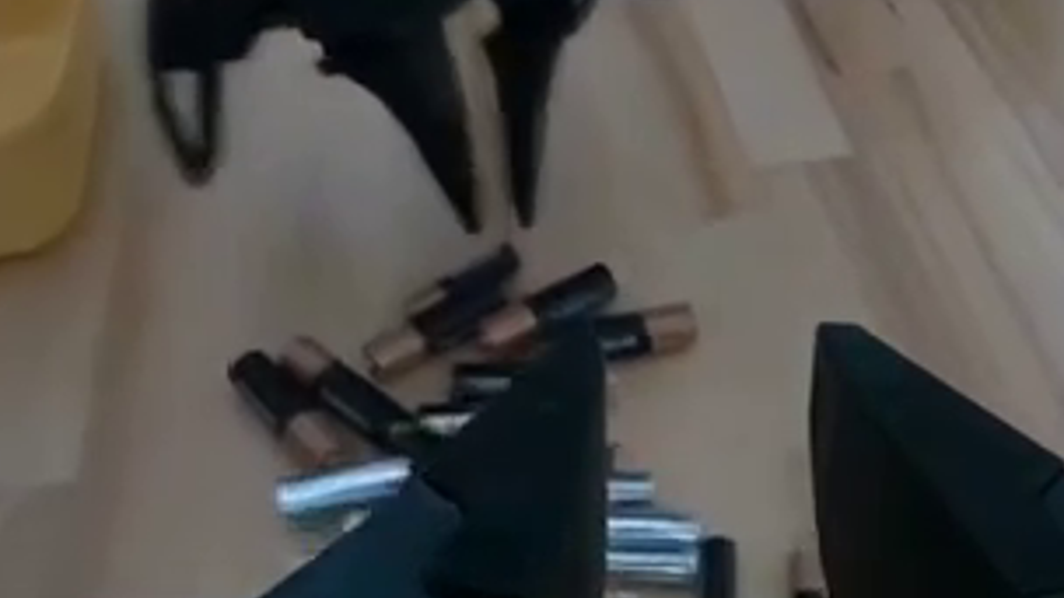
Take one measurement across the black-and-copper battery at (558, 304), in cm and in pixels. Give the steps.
True size ≈ 4.9 cm
Edges: (482, 342), (614, 278)
Apparent size = sqrt((614 - 482)^2 + (342 - 278)^2) = 147 px
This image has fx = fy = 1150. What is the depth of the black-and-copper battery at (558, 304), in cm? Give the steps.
Distance = focal length * true size / apparent size = 1150 * 4.9 / 147 = 38.3 cm
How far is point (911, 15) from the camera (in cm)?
50.6
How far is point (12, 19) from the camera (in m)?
0.478
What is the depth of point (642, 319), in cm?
36.4
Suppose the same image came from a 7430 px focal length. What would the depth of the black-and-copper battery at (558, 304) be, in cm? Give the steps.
Distance = focal length * true size / apparent size = 7430 * 4.9 / 147 = 247.7 cm
